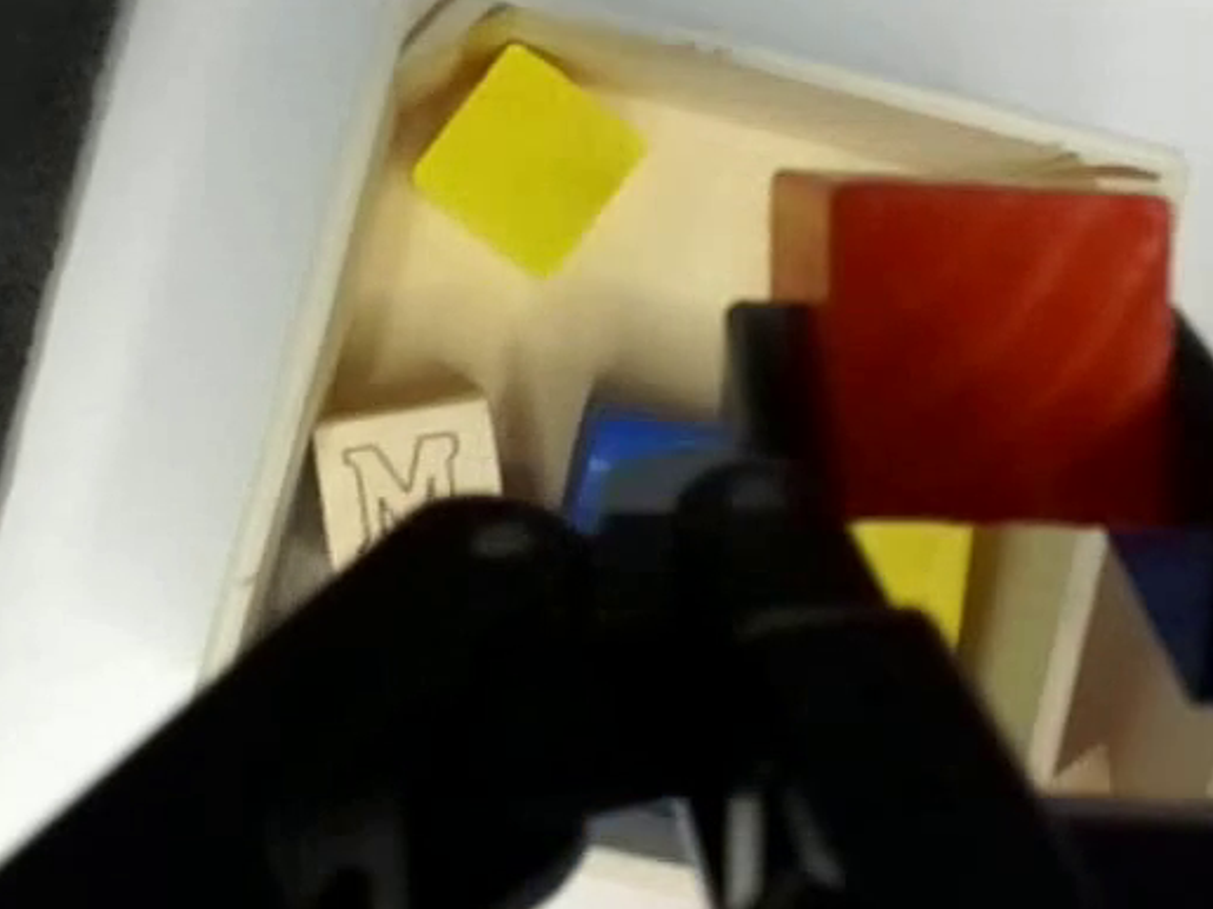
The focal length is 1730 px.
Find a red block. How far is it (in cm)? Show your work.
Position in the image: (990, 293)
Edges: (818, 353), (1171, 353)
Size in the image = 1171 - 818 = 353 px
True size: about 3.1 cm
Distance from the camera = focal length * true size / size in the image = 1730 * 3.1 / 353 = 15.2 cm
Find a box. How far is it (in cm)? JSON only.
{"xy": [425, 316], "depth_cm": 32.3}
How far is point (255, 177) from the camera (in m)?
0.325
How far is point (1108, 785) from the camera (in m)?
0.286
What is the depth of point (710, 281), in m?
0.330
